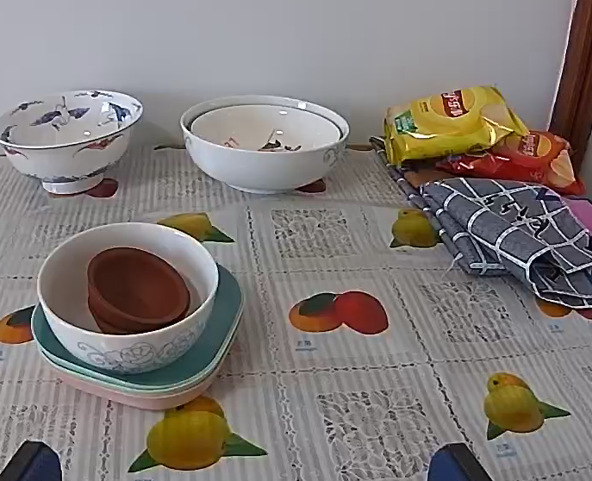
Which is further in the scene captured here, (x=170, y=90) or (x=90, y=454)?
(x=170, y=90)

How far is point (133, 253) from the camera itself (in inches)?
14.48

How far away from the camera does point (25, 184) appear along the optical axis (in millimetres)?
589

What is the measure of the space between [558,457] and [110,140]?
512 mm

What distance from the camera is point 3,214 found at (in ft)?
1.736

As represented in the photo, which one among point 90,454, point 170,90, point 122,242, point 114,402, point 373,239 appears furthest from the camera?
point 170,90

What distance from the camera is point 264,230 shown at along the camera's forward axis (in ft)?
1.768

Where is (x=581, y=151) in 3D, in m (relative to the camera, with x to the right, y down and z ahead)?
(0.491, -0.165, 0.812)

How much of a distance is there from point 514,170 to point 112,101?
0.523 m

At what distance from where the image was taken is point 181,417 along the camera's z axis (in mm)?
338

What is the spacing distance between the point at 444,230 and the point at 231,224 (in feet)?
0.740

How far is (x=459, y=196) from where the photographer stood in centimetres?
53.8

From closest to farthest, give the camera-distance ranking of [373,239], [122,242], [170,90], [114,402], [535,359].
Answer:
[114,402]
[122,242]
[535,359]
[373,239]
[170,90]

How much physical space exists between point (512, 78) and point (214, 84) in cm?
47.0

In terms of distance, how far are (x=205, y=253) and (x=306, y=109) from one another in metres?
0.372

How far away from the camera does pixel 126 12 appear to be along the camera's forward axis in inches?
24.37

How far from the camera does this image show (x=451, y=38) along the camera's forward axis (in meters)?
0.733

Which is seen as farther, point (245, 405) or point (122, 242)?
point (122, 242)

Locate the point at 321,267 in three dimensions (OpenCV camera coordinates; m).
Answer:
(0.024, 0.025, 0.496)

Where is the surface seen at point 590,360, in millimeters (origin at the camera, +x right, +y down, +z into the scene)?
(275, 101, 427)

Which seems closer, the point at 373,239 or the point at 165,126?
the point at 373,239

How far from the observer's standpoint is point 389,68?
73.9 cm

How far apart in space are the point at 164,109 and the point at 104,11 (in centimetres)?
16.0
